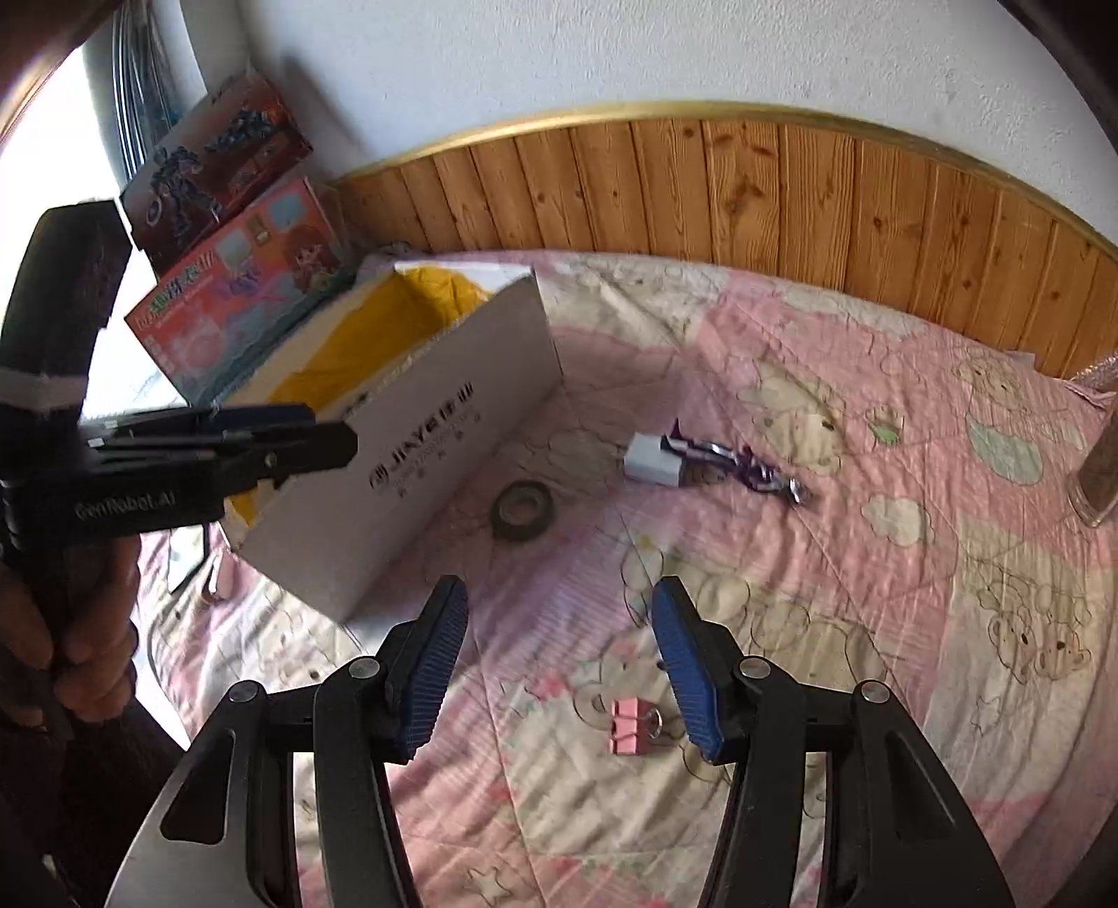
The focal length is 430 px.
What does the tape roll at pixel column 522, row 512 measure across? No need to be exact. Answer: About 5 centimeters
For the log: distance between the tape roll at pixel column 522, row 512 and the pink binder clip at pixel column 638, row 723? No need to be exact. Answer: About 17 centimeters
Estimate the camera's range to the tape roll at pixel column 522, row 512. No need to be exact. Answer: About 32 centimeters
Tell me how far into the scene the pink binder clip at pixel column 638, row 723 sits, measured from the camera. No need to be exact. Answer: About 20 centimeters
